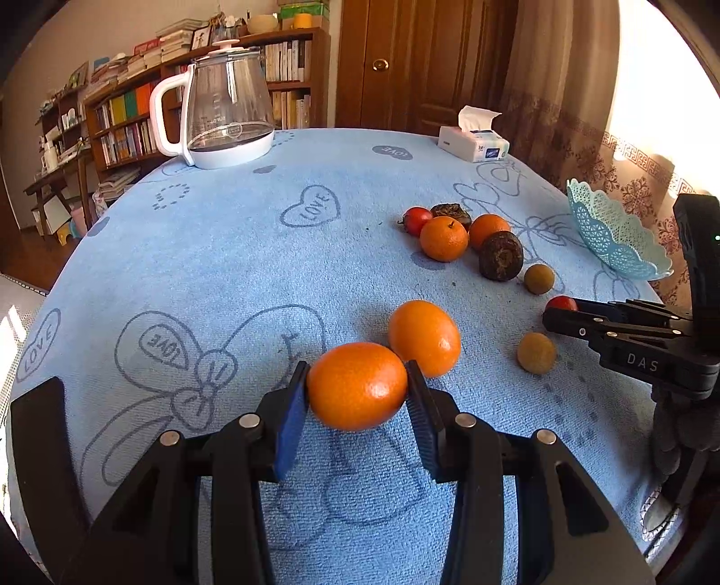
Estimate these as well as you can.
the spot at [579, 206] distance from viewpoint - 10 inches.
greater camera distance (the spot at [239, 274], the orange located at [357, 386]) - The spot at [239, 274].
3D distance between the spot at [575, 268] and the orange located at [357, 386] - 11 inches.
